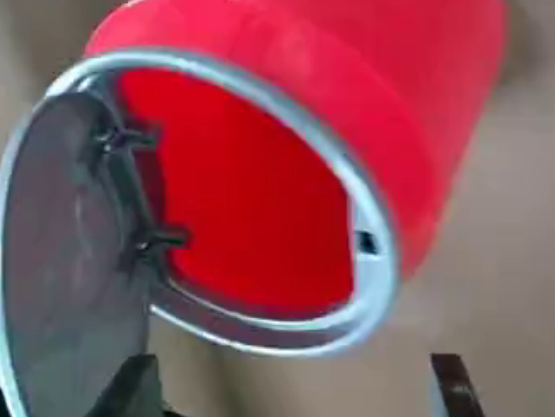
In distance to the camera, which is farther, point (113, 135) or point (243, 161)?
point (243, 161)

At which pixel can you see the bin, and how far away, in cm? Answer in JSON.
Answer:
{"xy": [301, 96], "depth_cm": 23.0}

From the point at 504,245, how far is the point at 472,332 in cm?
12.0

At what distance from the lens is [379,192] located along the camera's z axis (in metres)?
0.237

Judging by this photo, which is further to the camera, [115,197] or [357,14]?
[115,197]

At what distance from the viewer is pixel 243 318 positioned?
0.334 metres

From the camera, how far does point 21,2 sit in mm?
557

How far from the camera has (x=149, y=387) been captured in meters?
0.146

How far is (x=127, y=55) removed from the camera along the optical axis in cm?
24.0

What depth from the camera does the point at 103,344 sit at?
30.0 centimetres

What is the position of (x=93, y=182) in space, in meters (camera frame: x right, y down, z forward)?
(-0.077, -0.012, 0.287)

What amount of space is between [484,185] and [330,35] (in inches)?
10.66

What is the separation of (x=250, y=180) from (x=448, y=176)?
4.29 inches

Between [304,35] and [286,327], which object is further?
[286,327]

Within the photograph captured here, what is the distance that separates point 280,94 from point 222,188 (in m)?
0.123

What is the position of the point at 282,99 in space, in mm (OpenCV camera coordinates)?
(2, -37, 224)

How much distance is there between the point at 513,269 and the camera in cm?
51.9

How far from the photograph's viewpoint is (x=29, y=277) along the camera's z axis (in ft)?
0.834
